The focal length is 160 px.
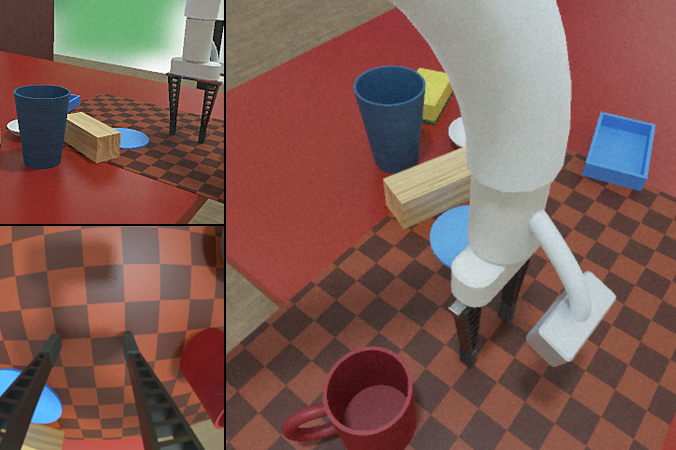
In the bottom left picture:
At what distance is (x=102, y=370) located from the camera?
151 millimetres

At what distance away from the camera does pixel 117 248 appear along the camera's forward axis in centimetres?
10.2

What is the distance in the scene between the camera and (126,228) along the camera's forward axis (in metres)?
0.096

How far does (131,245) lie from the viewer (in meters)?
0.102

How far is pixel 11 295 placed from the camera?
0.111 m

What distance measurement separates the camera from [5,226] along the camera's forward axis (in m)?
0.084

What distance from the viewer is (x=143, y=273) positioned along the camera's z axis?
0.368ft

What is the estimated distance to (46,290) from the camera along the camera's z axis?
11.3 centimetres
